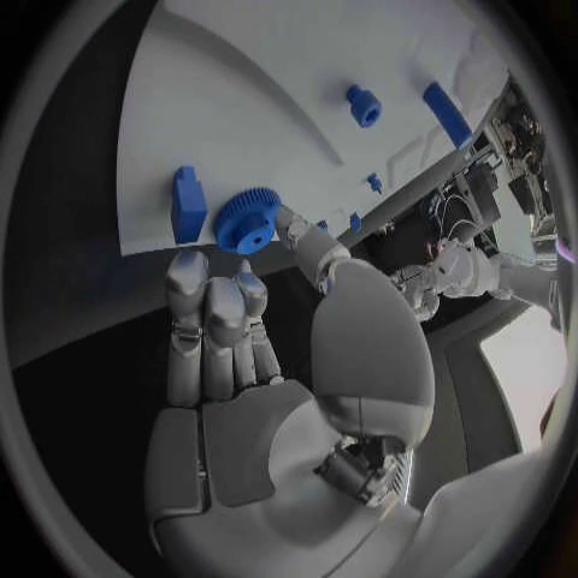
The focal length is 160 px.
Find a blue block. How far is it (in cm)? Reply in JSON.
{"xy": [188, 202], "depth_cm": 5.8}
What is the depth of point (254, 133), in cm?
6.9
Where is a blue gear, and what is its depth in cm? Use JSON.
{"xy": [249, 219], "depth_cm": 11.4}
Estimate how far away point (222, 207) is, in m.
0.107
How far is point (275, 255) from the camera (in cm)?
28.8
